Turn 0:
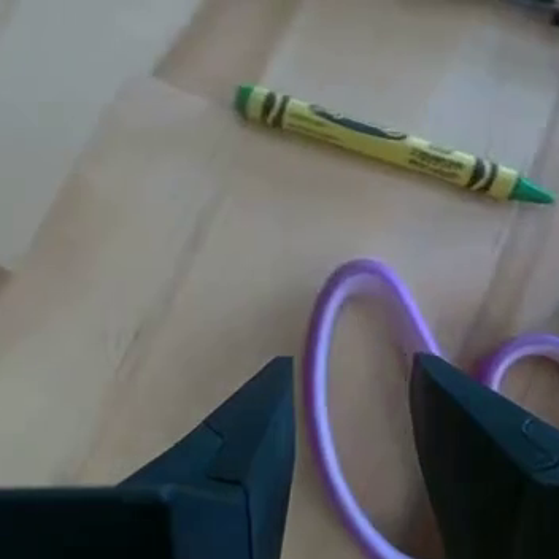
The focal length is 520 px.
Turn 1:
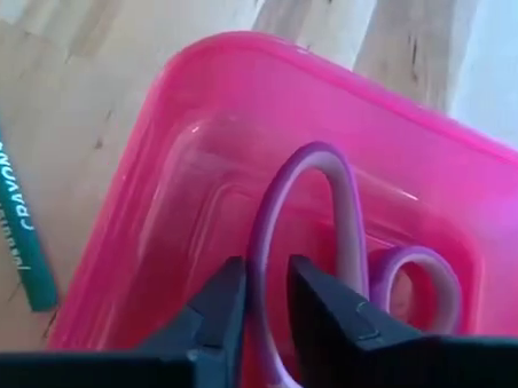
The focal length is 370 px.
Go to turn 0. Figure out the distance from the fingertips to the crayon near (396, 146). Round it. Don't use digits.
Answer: Seven centimetres.
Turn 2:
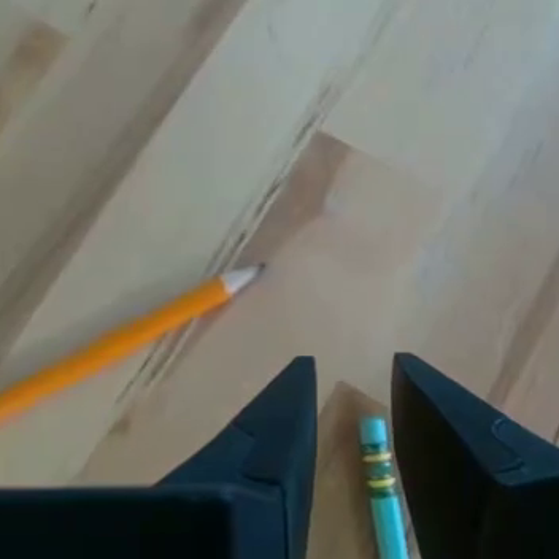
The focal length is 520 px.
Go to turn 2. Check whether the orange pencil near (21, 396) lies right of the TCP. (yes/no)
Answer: No.
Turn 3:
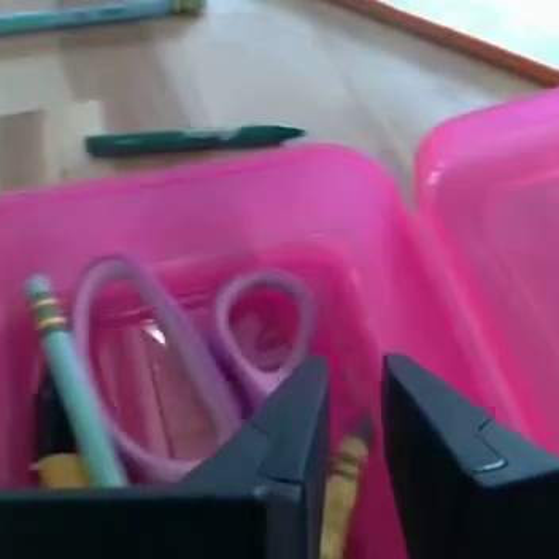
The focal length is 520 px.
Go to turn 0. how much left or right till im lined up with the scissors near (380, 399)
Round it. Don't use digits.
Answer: Right: one centimetre.
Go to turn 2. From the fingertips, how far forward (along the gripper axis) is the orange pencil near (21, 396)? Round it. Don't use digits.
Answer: Three centimetres.
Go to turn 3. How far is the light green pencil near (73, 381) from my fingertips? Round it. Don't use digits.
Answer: Seven centimetres.
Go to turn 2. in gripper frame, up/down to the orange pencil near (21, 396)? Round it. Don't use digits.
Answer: Down: two centimetres.
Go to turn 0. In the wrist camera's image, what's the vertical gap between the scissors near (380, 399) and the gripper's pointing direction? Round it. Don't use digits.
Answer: Down: two centimetres.
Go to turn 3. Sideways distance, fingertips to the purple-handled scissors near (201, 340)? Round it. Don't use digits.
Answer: Left: four centimetres.
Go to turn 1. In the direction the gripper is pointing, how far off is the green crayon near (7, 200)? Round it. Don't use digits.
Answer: One centimetre.
